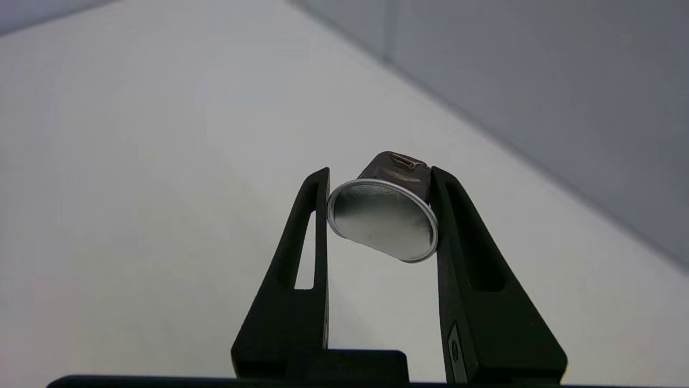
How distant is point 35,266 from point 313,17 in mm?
506

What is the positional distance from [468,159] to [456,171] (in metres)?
0.03

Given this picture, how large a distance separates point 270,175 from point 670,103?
0.34 metres

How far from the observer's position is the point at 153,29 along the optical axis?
563mm

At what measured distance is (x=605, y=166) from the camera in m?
0.31

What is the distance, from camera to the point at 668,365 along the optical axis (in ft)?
0.85

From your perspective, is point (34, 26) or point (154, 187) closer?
point (154, 187)

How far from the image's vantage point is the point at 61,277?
0.29 m

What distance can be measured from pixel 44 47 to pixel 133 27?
0.12m

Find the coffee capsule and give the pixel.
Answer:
[384,218]

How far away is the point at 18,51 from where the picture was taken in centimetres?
51.1

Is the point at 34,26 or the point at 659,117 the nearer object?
the point at 659,117

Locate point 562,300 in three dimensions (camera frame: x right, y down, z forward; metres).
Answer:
(0.183, 0.089, 0.291)

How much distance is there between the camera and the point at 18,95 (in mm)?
447

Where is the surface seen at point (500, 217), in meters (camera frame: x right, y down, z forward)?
(0.152, 0.023, 0.342)

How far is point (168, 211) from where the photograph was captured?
0.34m

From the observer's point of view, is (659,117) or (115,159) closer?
(659,117)

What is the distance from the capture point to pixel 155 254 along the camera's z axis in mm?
309
